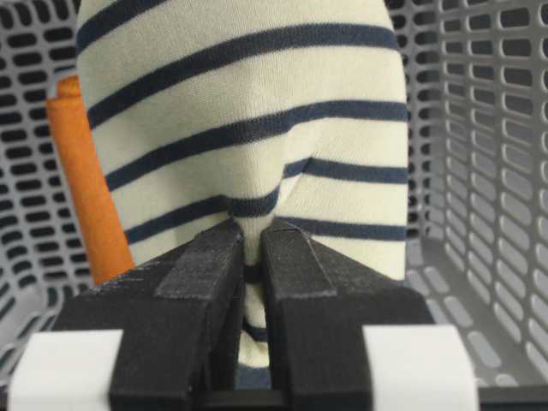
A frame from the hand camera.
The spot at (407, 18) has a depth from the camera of 38 centimetres.
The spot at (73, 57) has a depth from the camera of 36 centimetres.
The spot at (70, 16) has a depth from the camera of 35 centimetres.
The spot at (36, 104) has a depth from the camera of 37 centimetres.
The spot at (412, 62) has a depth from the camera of 38 centimetres.
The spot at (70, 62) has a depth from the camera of 36 centimetres.
